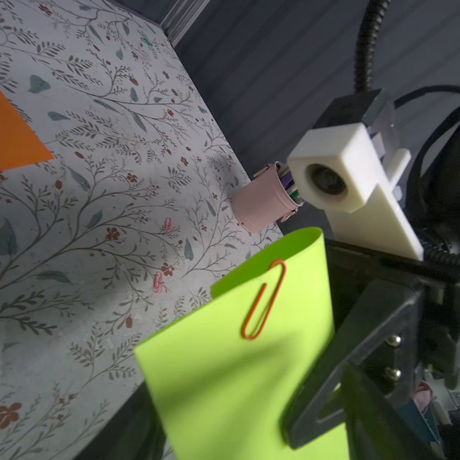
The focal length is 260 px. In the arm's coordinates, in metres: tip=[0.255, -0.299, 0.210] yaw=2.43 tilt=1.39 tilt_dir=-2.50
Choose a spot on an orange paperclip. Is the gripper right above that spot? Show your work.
Orange paperclip: at (263, 300)
Spot straight below the gripper: (43, 447)
Error right in the image ≈ -0.020 m, ignoring height (the point only appears right of the landing spot because of the viewpoint)
Error up in the image ≈ 0.012 m
Image right, in the arm's axes = (cos(yaw), sin(yaw)) = (cos(2.43), sin(2.43)) = (-0.757, 0.653)
Image up, in the arm's axes = (-sin(yaw), cos(yaw)) = (-0.653, -0.757)
Move = error right × image right + error up × image up = -0.020 × (-0.757, 0.653) + 0.012 × (-0.653, -0.757) = (0.007, -0.022) m
Target = tip + move = (0.255, -0.299) + (0.007, -0.022) = (0.262, -0.321) m
Length of the move = √(0.007² + (-0.022)²) = 0.023 m
Lined up (within 0.02 m)? 0.023 ≥ 0.02, so no
